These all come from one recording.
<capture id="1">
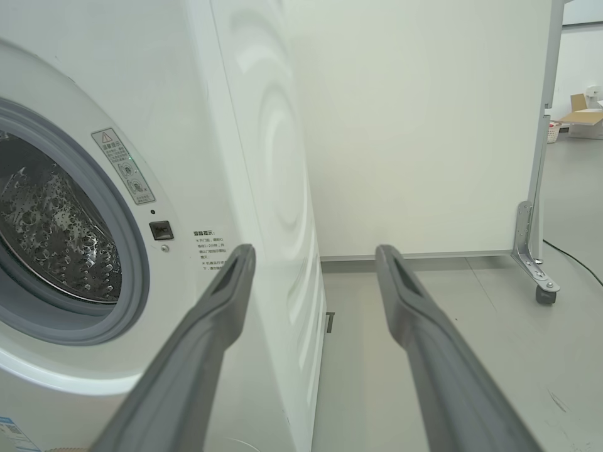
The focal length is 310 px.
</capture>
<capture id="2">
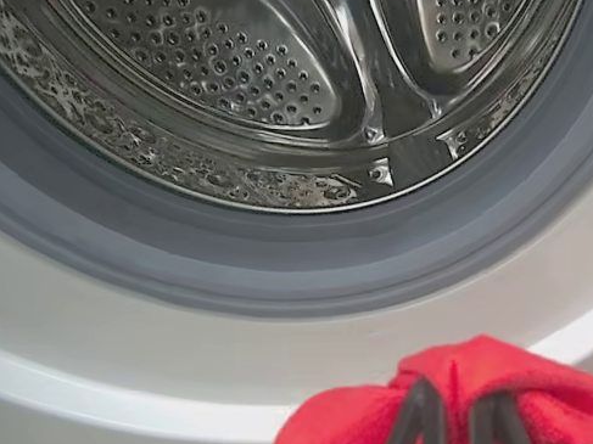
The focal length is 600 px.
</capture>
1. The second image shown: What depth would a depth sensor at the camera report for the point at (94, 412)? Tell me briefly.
32.4 cm.
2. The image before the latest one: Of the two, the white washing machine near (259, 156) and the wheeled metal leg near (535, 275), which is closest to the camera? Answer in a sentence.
The white washing machine is the nearer one.
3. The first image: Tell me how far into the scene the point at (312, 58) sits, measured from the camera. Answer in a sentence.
I'd say 80.3 cm.
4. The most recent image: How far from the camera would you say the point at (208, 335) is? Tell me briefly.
Close to 31.9 cm.
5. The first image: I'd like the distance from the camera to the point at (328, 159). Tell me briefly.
Roughly 89.3 cm.
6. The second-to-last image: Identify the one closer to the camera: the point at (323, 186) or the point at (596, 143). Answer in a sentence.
The point at (323, 186) is closest.
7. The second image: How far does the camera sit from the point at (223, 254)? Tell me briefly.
29.4 cm or so.
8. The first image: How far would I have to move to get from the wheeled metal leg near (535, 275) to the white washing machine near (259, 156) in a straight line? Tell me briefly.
84.6 cm
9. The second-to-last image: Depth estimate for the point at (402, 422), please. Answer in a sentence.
The point at (402, 422) sits about 55.7 cm away.
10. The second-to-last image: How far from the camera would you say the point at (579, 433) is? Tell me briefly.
48.2 cm.
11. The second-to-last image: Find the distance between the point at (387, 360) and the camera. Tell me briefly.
Close to 70.1 cm.
